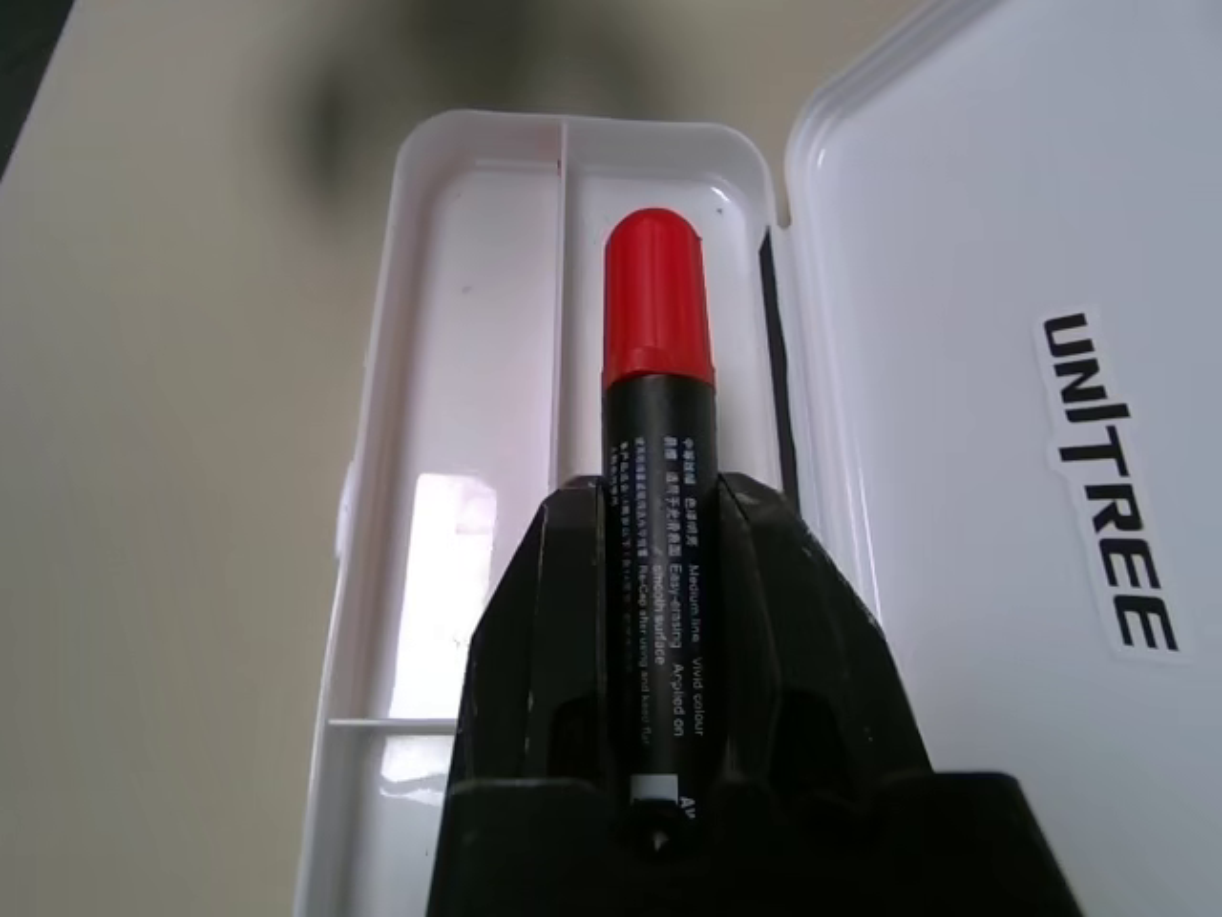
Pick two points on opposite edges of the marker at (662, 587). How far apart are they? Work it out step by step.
Physical size ≈ 9.0 cm
Endpoints: (655, 209), (667, 801)
Apparent size = √((667 − 655)² + (801 − 209)²) = 592 px
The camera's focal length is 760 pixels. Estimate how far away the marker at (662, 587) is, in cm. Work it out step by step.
Distance from the camera = focal length × physical size / apparent size = 760 × 9.0 / 592 = 11.6 cm
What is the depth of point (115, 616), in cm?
14.2
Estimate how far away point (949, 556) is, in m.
0.120
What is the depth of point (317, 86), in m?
0.195
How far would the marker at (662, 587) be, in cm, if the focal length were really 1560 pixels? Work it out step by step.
Distance from the camera = focal length × physical size / apparent size = 1560 × 9.0 / 592 = 23.7 cm
